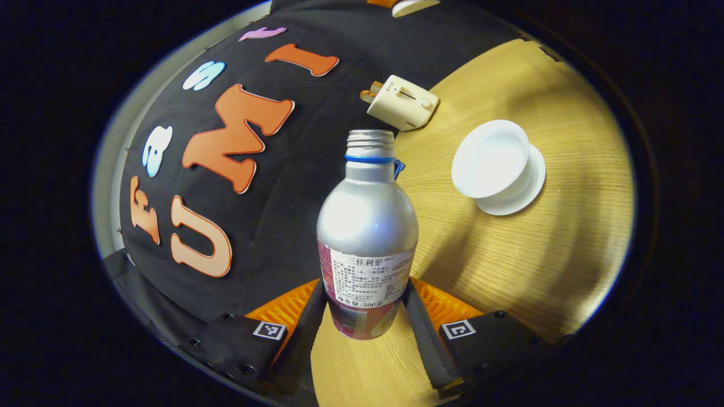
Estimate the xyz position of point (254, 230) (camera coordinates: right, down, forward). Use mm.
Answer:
(-332, 84, 489)

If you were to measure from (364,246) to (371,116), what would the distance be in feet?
1.796

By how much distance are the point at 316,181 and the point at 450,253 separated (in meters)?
0.456

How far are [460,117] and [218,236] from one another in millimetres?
744

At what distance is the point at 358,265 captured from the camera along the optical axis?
0.292 feet

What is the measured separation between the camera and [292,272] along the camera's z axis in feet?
1.788

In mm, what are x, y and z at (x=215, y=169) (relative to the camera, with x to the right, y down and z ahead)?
(-454, -130, 417)

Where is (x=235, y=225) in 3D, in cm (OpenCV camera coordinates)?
(-39.5, 6.6, 46.6)

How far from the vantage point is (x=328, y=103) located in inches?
18.86

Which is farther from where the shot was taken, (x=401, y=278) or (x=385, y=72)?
(x=385, y=72)

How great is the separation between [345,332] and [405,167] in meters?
0.400

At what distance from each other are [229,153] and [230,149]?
0.58 inches

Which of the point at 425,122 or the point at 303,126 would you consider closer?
the point at 425,122

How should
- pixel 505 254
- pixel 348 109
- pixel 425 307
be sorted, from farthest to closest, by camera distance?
pixel 348 109, pixel 505 254, pixel 425 307

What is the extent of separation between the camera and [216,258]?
0.453 meters

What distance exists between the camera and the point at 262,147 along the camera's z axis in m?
0.463

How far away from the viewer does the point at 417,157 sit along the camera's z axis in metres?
0.385

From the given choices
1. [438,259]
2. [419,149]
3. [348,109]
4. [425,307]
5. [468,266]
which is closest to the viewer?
[425,307]

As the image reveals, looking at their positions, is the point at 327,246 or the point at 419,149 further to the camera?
the point at 419,149

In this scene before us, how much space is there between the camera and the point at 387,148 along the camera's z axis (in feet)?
0.291

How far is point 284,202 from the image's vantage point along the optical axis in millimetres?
510

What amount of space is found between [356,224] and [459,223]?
0.153 metres

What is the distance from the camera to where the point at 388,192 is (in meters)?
0.092
